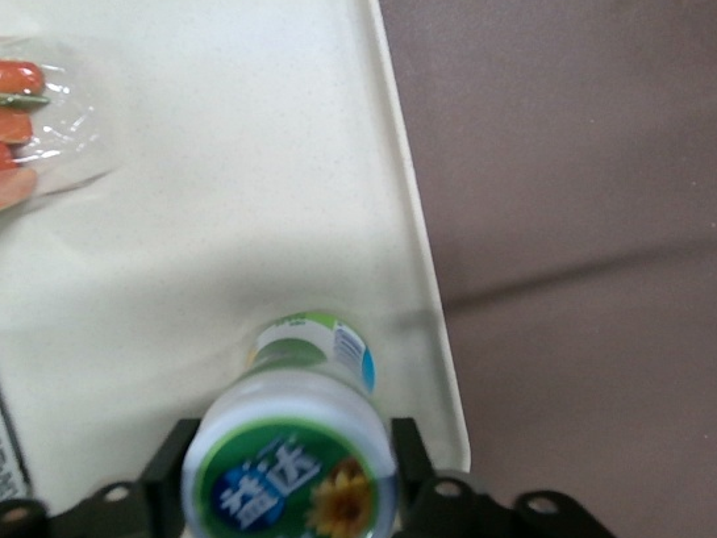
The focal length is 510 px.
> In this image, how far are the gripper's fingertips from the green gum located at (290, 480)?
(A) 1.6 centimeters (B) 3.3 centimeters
(B)
